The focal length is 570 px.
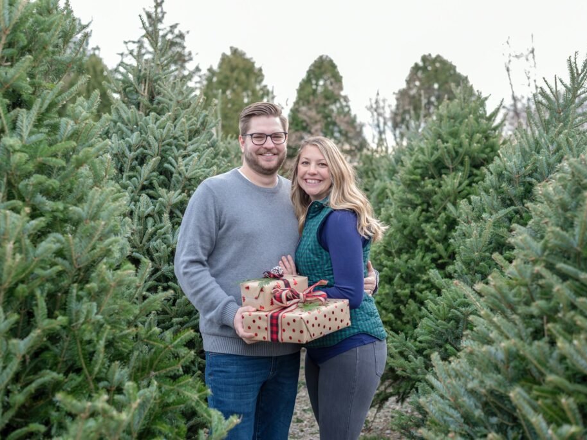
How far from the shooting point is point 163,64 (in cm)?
496

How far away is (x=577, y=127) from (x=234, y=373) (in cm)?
330

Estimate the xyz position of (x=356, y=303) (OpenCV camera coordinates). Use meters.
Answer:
(0.33, 0.43, 2.98)

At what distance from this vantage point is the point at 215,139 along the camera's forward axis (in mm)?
5181

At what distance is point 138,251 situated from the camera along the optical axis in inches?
148

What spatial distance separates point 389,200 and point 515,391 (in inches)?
223

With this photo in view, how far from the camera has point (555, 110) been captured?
4.60m

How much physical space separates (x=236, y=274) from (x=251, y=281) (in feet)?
0.83

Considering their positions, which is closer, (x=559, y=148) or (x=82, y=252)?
(x=82, y=252)

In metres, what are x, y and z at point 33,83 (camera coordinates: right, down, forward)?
(-1.04, -0.55, 2.29)

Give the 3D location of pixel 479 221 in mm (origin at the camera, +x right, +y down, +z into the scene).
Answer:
(1398, 12, 4331)

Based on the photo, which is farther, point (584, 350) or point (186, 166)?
point (186, 166)

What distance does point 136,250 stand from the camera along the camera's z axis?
3.76 metres

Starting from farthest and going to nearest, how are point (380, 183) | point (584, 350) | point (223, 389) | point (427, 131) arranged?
point (380, 183)
point (427, 131)
point (223, 389)
point (584, 350)

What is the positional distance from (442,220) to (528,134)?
993mm

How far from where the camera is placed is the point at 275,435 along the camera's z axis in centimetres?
327

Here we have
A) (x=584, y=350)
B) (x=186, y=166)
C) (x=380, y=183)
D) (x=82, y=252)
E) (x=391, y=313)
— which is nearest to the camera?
(x=584, y=350)

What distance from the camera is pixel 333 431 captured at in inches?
121

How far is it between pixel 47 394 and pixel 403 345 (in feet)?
10.4

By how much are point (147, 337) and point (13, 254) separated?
26.1 inches

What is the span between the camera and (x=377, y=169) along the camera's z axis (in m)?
13.0

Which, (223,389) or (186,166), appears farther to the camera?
(186,166)

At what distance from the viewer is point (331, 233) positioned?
2.99 meters
